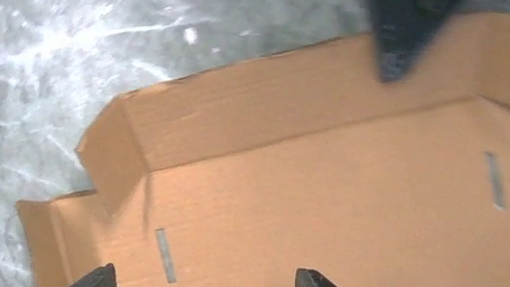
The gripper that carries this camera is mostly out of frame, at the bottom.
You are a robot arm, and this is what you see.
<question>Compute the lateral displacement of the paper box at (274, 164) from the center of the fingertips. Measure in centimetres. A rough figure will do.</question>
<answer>Roughly 3 cm right.</answer>
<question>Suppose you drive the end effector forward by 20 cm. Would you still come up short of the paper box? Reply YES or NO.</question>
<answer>NO.</answer>
